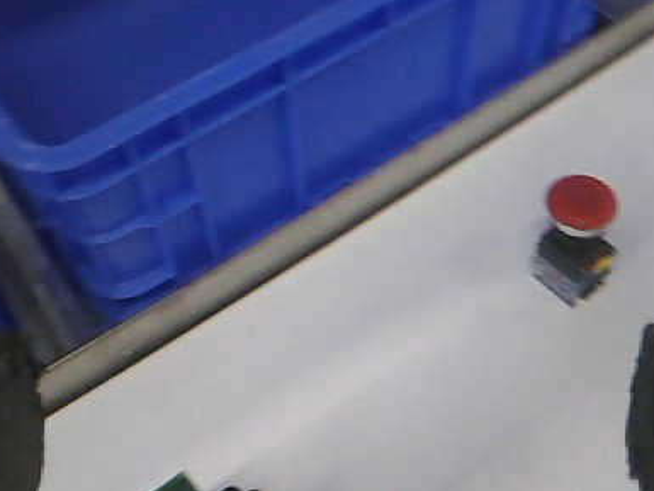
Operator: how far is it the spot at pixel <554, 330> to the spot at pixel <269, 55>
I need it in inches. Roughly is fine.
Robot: 9 inches.
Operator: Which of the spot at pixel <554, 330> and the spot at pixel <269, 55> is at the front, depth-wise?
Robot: The spot at pixel <269, 55>.
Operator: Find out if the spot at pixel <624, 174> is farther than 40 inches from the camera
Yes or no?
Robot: No.
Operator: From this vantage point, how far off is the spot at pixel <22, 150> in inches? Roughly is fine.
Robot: 15 inches.
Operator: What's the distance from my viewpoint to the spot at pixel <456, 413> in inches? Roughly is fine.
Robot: 18 inches.
